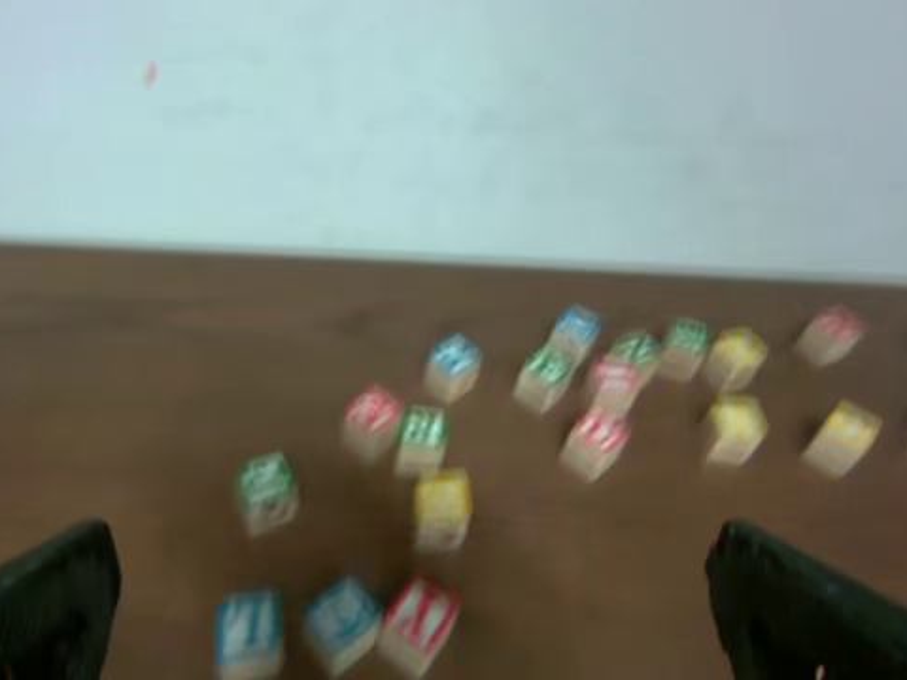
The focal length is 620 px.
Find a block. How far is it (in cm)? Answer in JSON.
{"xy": [424, 614], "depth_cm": 33.1}
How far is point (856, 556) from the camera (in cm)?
40.9
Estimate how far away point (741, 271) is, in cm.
63.1
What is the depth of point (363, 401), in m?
0.44
